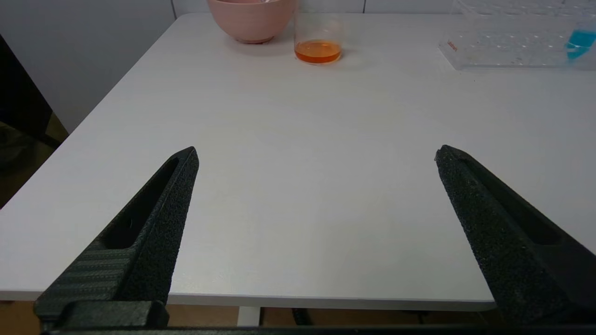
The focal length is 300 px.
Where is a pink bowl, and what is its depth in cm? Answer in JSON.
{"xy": [253, 20], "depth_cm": 46.0}
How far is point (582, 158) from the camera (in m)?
0.303
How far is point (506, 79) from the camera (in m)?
0.416
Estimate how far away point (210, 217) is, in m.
0.257
